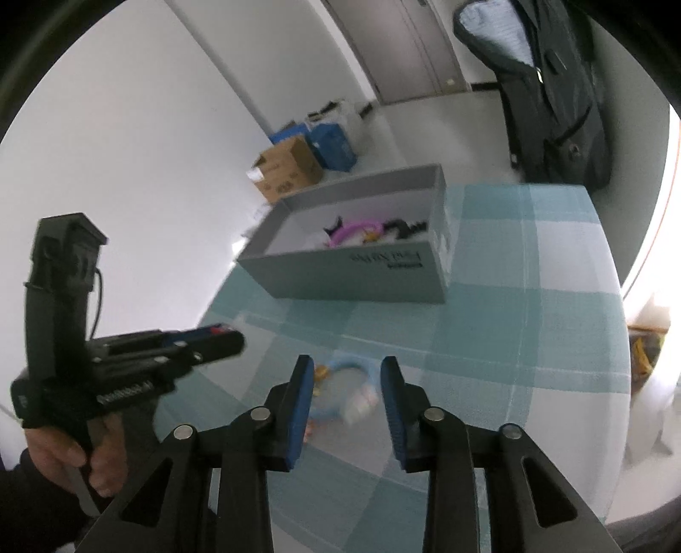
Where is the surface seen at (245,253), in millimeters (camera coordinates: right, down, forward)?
(-101, -41, 240)

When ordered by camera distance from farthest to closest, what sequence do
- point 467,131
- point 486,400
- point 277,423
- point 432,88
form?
point 432,88
point 467,131
point 486,400
point 277,423

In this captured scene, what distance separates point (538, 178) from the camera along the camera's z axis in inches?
13.36

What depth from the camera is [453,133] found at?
1.176 m

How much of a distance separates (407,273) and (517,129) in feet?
1.265

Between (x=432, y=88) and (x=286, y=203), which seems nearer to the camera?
(x=286, y=203)

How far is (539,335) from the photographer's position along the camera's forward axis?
0.438ft

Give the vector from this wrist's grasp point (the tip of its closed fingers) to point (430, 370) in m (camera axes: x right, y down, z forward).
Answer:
(0.052, 0.012, 0.029)

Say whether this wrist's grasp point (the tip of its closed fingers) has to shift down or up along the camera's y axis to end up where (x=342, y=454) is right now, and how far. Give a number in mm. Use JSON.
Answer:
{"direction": "down", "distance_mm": 66}

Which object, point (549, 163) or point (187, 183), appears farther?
point (187, 183)

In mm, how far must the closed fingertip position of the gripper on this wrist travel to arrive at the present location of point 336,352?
72

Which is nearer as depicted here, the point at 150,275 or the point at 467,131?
the point at 150,275

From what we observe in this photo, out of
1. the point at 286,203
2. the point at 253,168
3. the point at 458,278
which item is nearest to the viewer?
the point at 458,278

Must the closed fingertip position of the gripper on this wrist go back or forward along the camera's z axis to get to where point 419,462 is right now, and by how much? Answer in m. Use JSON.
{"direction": "back", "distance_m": 0.067}

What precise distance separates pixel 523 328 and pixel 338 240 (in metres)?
0.184

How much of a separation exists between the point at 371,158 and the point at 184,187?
3.256ft

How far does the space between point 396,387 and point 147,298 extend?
41.59 inches

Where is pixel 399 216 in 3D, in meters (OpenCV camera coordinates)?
(0.049, -0.076, 0.243)

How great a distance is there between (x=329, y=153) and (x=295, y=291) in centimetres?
117.5

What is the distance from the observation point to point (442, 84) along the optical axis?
159.8 centimetres

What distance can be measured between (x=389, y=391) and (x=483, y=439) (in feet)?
0.135

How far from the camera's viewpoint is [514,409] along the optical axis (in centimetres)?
11.8

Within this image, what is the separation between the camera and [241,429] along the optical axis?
0.066 metres

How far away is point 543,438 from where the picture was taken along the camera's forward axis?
98 mm

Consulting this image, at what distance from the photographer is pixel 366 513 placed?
116mm

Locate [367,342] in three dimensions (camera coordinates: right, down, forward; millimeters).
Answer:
(14, 36, 193)

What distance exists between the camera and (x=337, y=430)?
0.160 metres
